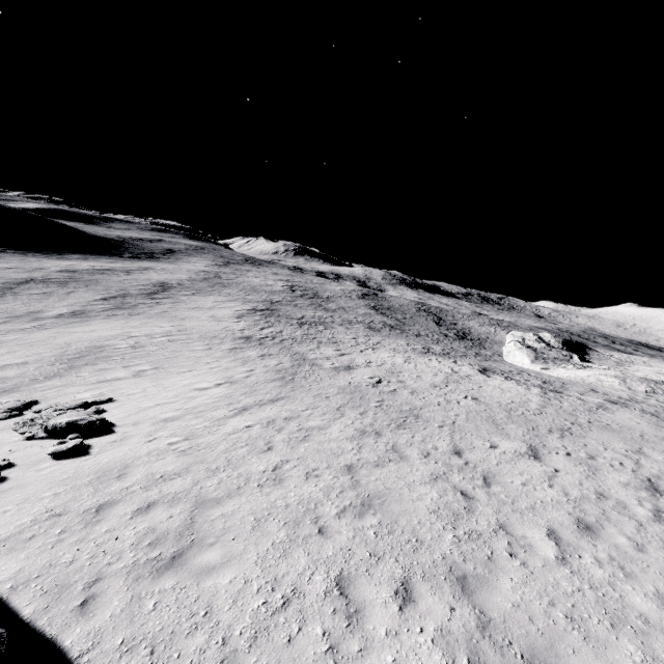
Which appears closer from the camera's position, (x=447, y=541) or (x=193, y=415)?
(x=447, y=541)

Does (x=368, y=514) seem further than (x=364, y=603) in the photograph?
Yes

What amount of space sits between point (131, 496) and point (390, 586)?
6.42 m

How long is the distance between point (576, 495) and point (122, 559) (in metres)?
11.1

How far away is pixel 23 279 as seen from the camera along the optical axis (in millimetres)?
50875

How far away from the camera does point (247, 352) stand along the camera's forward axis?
28.3 metres

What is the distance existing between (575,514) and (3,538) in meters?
13.0

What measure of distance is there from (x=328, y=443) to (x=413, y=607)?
20.2ft

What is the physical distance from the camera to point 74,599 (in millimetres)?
5461

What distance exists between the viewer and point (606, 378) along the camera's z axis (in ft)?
114

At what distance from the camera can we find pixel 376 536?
7.00 m

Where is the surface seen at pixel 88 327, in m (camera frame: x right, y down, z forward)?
(-25.10, -0.48, 34.25)

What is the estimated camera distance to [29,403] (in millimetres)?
15602

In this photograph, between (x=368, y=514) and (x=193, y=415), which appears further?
(x=193, y=415)

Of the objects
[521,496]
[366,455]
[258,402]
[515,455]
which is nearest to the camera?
[521,496]

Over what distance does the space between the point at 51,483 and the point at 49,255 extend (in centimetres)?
8732

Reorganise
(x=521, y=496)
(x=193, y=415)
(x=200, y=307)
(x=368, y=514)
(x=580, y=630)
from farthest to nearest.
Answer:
(x=200, y=307)
(x=193, y=415)
(x=521, y=496)
(x=368, y=514)
(x=580, y=630)

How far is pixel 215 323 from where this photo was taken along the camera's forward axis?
134ft

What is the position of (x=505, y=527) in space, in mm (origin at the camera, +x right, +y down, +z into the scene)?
(3981, 4480, 7605)

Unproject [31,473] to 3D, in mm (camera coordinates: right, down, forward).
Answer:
(-8531, 4022, 9430)

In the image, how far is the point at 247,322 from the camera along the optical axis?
4372cm

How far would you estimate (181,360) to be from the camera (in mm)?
24438

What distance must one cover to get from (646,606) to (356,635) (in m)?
5.16
